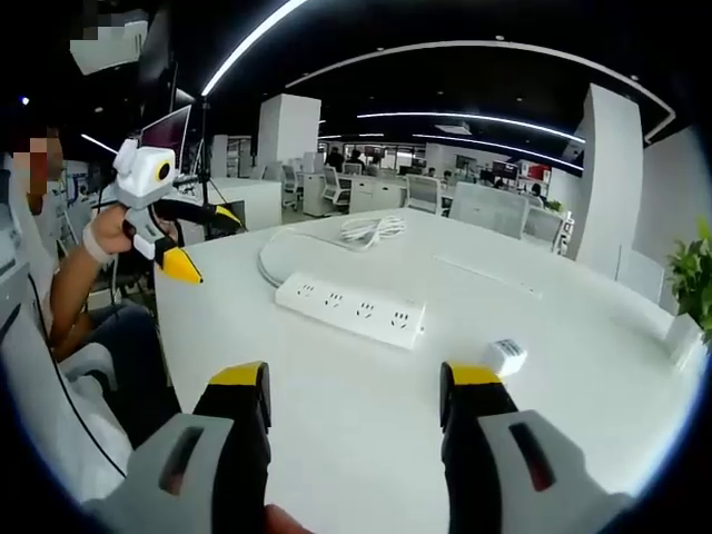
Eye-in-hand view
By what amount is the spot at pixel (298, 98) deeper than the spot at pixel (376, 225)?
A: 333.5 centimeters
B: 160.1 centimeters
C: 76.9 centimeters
A

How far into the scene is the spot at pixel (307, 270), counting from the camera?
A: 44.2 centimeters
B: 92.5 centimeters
A

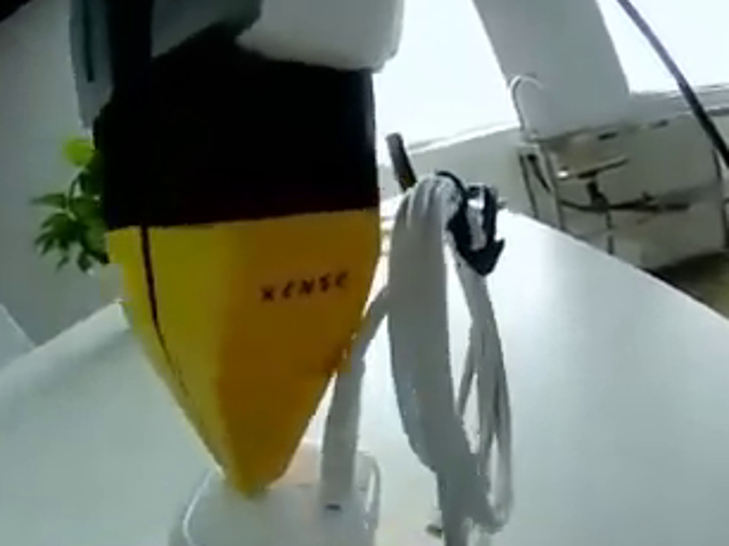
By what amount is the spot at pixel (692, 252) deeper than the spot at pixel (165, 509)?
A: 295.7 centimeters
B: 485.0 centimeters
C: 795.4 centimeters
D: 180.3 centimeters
D

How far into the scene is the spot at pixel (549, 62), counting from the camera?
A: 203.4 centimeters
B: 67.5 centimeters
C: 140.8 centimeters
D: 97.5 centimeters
A

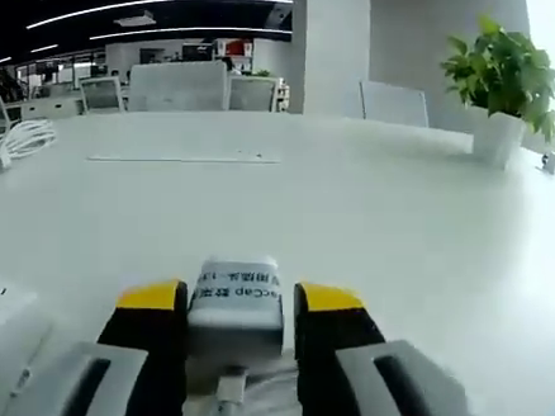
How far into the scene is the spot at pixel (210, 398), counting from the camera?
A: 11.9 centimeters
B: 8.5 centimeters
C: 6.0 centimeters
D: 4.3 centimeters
B

